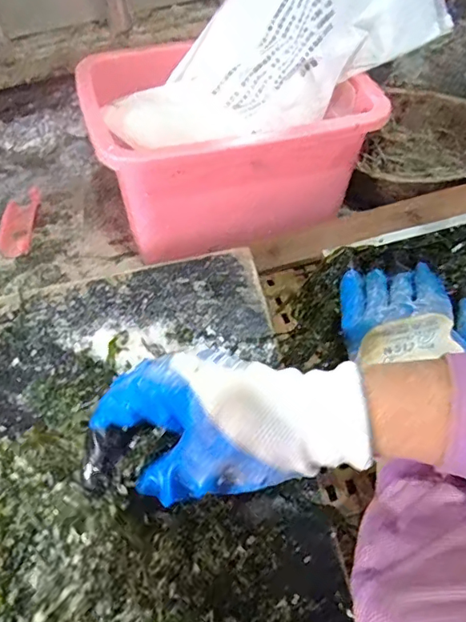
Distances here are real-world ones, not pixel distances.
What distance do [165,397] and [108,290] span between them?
20.5cm

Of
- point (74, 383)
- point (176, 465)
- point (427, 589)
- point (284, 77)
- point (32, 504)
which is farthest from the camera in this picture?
point (284, 77)

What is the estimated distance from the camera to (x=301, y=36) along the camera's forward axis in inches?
18.28

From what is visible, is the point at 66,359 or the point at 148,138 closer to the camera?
the point at 66,359

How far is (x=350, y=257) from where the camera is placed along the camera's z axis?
461 mm

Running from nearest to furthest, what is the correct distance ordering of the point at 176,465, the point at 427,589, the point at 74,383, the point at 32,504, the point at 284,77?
1. the point at 427,589
2. the point at 176,465
3. the point at 32,504
4. the point at 74,383
5. the point at 284,77

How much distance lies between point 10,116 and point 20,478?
1.292 ft

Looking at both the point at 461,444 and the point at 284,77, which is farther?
the point at 284,77

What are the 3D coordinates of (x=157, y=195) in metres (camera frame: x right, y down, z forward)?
(-0.068, -0.103, 0.465)

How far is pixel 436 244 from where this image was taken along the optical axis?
1.562 ft

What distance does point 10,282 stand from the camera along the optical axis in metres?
0.527

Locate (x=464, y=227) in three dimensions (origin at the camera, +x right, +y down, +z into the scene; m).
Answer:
(0.214, -0.077, 0.481)

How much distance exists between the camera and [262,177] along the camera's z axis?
1.628 feet

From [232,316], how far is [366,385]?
0.190 metres

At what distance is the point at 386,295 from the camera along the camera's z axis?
43.3 cm

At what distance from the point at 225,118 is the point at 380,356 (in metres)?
0.263

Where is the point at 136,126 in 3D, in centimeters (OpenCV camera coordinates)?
(-9.1, -17.4, 49.1)

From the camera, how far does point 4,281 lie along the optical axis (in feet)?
1.746

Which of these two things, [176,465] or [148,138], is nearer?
[176,465]

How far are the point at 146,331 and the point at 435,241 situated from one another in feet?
0.901

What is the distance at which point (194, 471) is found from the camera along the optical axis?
27.0cm

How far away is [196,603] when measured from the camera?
32.9 cm

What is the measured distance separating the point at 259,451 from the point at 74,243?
0.399 meters
